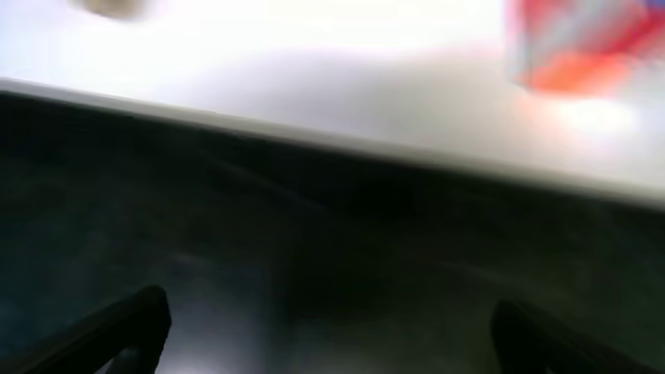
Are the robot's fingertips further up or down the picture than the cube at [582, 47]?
Down
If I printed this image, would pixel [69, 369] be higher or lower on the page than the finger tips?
Lower
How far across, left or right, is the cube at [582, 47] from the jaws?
Right by 12.5 centimeters
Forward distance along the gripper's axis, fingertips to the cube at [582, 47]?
11.5 centimeters
